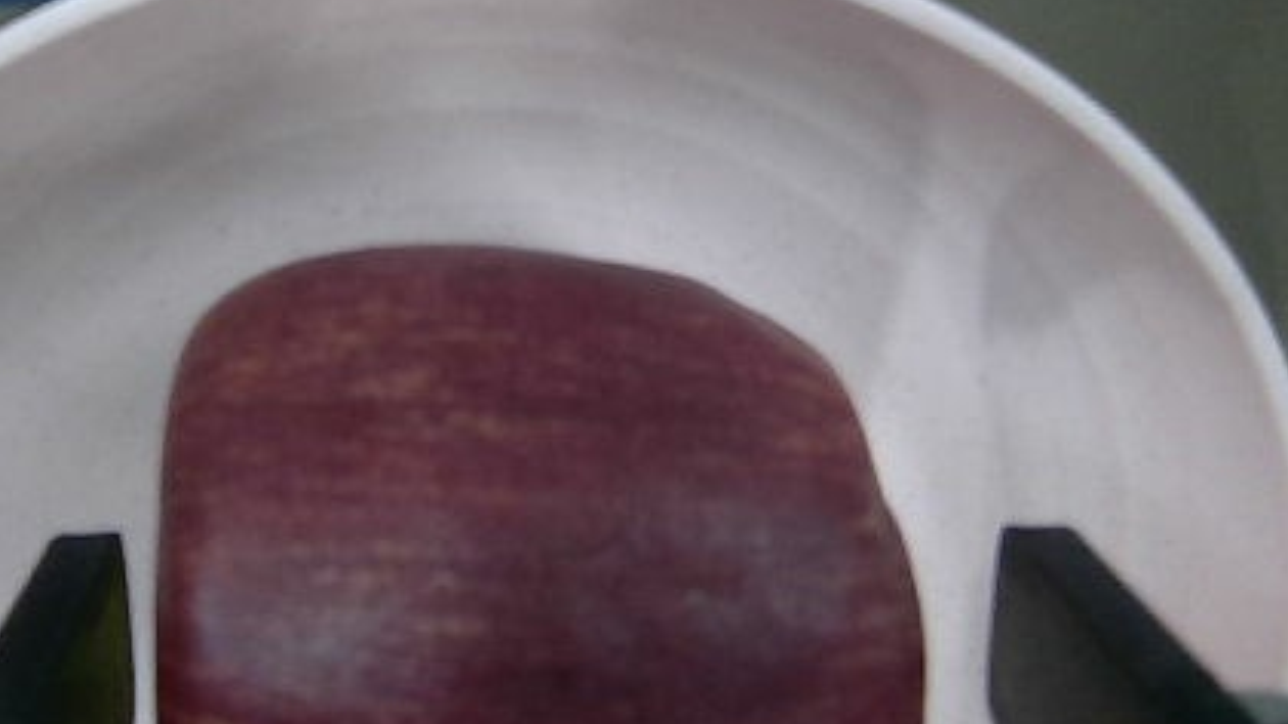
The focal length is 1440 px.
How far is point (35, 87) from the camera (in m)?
0.140
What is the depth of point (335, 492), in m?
0.113
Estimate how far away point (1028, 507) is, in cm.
18.4
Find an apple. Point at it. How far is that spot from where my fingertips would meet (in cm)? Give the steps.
Where the fingertips would meet: at (557, 564), depth ≈ 15.9 cm
Apple: at (541, 658), depth ≈ 10.7 cm
Forward = object depth - fingertip depth = 10.7 - 15.9 = -5.2 cm
Right of the fingertips ≈ -0.5 cm
Down from the fingertips ≈ -0.6 cm
Distance = √(forward² + right² + down²) = √((-5.2)² + (-0.5)² + (-0.6)²) = 5.3 cm
